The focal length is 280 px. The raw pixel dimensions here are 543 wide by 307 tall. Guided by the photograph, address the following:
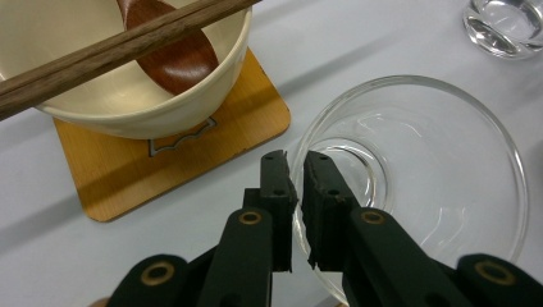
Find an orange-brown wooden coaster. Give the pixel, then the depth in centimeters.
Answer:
(167, 166), 17.1 centimeters

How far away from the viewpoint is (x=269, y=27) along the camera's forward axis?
0.213 m

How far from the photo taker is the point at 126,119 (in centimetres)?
11.1

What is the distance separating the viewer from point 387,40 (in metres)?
0.211

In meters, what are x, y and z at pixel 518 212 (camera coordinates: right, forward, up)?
(0.152, 0.169, -0.036)

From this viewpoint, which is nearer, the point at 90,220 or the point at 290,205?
the point at 290,205

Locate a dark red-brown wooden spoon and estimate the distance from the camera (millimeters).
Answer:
(169, 54), 160 millimeters

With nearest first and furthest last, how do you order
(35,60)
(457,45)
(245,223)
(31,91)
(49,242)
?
(245,223), (31,91), (35,60), (49,242), (457,45)

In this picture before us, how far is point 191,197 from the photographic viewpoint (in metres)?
0.169

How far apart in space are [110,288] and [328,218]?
14.0cm

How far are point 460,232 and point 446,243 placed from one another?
0.039 ft

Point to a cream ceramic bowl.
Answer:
(128, 109)

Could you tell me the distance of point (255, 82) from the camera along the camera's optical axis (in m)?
0.192

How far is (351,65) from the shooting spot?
0.665ft

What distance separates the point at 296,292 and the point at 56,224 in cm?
14.5

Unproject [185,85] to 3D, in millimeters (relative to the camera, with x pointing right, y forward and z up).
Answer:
(-50, 162, 40)

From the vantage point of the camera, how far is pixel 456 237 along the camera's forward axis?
16.4 centimetres

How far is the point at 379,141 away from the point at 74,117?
16.2 centimetres

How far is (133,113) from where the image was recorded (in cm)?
10.9

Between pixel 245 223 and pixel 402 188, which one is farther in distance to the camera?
pixel 402 188
